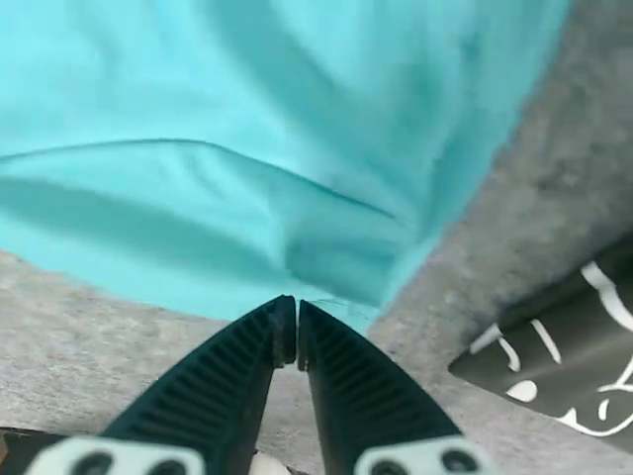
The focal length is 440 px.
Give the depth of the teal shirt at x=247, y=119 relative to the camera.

11.3 cm

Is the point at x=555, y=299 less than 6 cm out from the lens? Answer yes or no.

no

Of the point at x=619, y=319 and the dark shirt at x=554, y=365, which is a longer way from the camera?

the dark shirt at x=554, y=365

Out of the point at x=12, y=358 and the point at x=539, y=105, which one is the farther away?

the point at x=12, y=358

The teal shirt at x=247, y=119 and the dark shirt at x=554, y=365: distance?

12.1 cm

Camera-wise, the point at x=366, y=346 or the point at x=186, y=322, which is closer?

the point at x=366, y=346

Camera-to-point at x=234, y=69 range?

10.5 cm

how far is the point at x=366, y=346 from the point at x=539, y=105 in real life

7.1 cm

